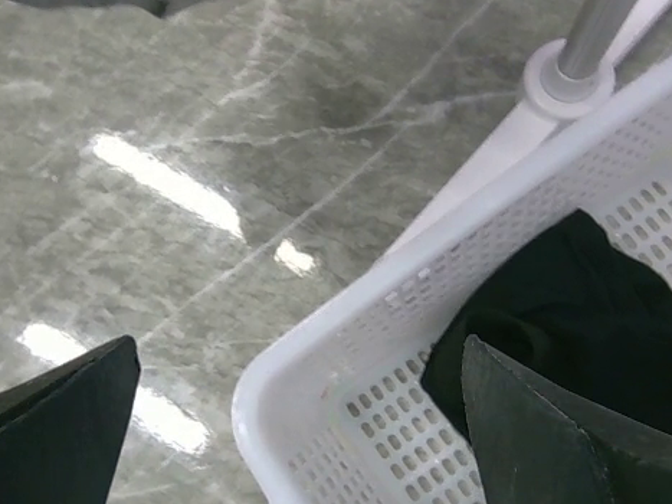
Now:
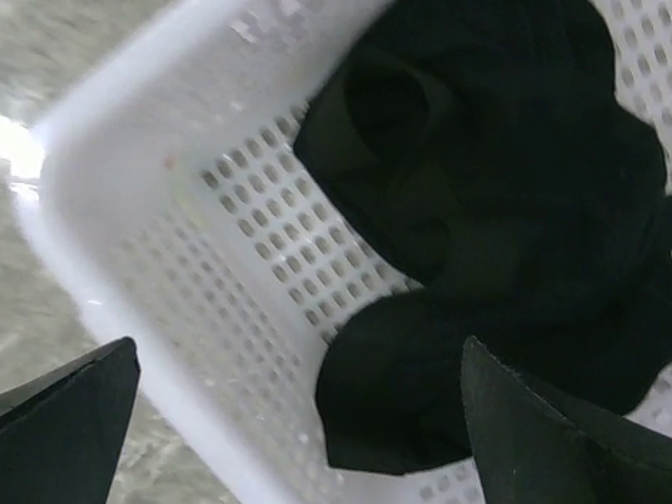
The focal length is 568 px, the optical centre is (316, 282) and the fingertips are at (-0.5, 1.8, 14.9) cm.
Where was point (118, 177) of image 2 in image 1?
[294, 404]
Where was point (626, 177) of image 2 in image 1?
out of view
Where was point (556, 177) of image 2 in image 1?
[650, 402]
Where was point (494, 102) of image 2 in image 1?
[584, 343]
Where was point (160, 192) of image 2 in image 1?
[317, 418]
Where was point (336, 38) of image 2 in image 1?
[451, 299]
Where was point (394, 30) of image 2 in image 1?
[497, 294]
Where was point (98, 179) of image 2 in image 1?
[282, 404]
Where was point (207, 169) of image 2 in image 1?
[352, 401]
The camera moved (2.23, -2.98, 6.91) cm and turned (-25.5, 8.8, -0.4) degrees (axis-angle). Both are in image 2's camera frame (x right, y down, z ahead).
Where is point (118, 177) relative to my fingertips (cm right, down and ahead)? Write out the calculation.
Same point in image 1: (294, 404)
Lens distortion: small
With the camera's turn undone = (294, 404) rotated by (25.5, -8.8, 0.4) degrees = (204, 146)
Shift in x = 204 - 118 = 86 px
Pixels from centre = 204 - 316 = -112 px
Depth = (focal length × move right - pixels from centre × move ahead) / shift = (568 × 2.23 - (-112) × 6.91) / 86 = (1266.64 - (-773.92)) / 86 = 2040.56 / 86 = 23.7 cm
Right of the camera = (x - centre x) × depth / focal length = (118 - 316) × 23.7 / 568 = -8.3 cm
Down from the camera = (y - centre y) × depth / focal length = (177 - 282) × 23.7 / 568 = -4.4 cm
Offset = (right, down, depth) - fingertips = (-8.3, -4.4, 23.7) - (-0.5, 1.8, 14.9) = (-7.8, -6.2, 8.8) cm
Would the fingertips close on that exact spot? no
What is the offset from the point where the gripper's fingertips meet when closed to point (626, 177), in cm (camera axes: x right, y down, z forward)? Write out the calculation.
Same point in image 1: out of view, so can't triangulate
Estimated depth ≈ 25.8 cm
Right of the camera ≈ 14.3 cm
Down from the camera ≈ -4.8 cm
Offset = (right, down, depth) - fingertips = (14.3, -4.8, 25.8) - (-0.5, 1.8, 14.9) = (14.8, -6.6, 10.9) cm
Would the fingertips close on that exact spot? no
